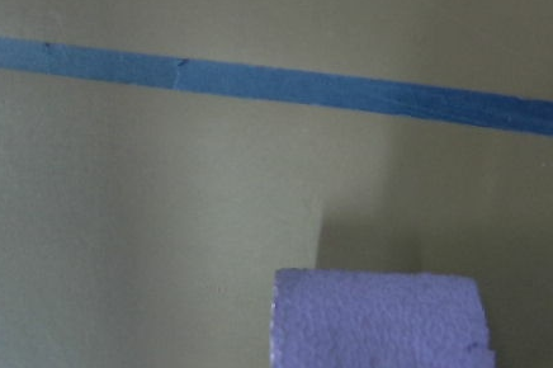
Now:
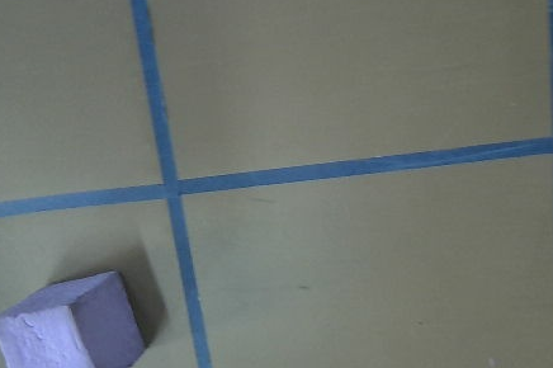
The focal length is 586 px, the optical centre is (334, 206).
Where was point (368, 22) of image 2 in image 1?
out of view
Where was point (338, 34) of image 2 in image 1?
out of view
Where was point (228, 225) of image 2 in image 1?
out of view
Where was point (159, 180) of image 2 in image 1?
out of view
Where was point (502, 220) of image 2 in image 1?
out of view
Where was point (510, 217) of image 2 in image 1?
out of view
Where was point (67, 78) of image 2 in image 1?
out of view
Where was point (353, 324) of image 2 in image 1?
out of view
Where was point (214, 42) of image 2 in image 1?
out of view
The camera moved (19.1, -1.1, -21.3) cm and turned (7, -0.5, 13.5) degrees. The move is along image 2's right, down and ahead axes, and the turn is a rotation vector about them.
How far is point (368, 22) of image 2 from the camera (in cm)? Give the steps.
Same point in image 1: out of view, so can't triangulate
Estimated depth ≈ 34.3 cm
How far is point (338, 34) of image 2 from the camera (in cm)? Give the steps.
Same point in image 1: out of view, so can't triangulate
Estimated depth ≈ 34.6 cm
